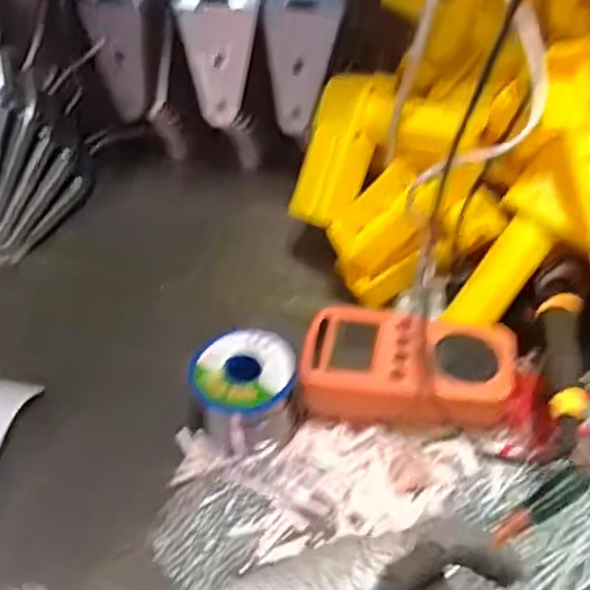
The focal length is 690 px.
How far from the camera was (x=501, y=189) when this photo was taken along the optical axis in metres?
0.473

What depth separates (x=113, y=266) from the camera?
0.629 metres

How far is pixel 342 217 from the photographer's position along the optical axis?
519 mm

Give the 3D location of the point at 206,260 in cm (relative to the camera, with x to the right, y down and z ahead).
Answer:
(-8.2, -3.1, 65.6)

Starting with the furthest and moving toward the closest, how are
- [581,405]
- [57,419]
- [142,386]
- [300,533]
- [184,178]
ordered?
1. [184,178]
2. [142,386]
3. [57,419]
4. [300,533]
5. [581,405]

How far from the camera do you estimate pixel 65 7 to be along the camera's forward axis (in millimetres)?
590

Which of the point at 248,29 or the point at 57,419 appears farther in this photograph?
the point at 248,29

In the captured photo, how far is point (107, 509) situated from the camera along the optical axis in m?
0.489

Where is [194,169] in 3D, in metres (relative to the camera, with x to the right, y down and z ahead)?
(-0.098, -0.121, 0.694)

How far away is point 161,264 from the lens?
2.114 feet

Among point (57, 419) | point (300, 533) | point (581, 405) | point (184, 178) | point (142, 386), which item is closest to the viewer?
point (581, 405)

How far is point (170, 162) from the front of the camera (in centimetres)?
68.9

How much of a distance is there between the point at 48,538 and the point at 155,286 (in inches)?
9.76

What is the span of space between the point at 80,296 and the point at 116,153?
6.17 inches

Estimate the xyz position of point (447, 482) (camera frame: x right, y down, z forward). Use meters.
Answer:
(0.094, 0.116, 0.416)

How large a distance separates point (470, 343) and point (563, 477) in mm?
98

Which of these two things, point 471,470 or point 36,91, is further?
point 36,91

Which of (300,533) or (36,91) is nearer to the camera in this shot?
(300,533)

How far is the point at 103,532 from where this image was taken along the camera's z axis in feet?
1.568

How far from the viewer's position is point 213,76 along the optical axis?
600 millimetres

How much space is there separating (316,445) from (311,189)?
0.200m

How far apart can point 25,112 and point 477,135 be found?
35.5 centimetres

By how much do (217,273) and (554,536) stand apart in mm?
381
